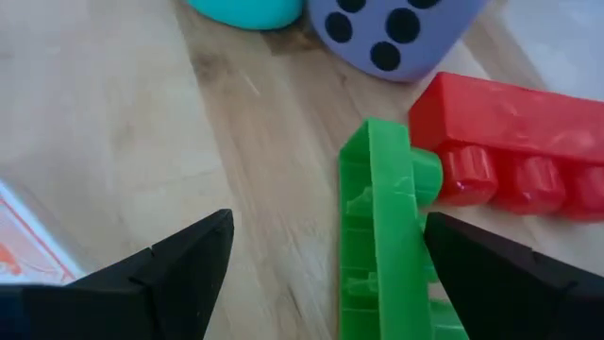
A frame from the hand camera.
What's the z-distance of point (433, 129) from the camera?

14.0 centimeters

How far away from the viewer does point (301, 291) sit?

12.3 centimeters

Estimate the camera's range to point (34, 195).

12.1 centimeters

Please determine whether point (101, 27) is closer to the camera than point (204, 187). Return a boolean.

false

distance from camera to point (108, 161)?

13.3 centimeters

So how far away from us is point (293, 174) in this picture?

14.5 centimeters

